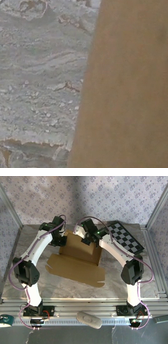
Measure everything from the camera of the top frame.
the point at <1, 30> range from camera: 0.26 meters
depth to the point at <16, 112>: 0.27 meters
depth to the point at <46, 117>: 0.27 meters
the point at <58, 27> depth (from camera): 0.27 meters
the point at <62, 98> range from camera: 0.27 meters
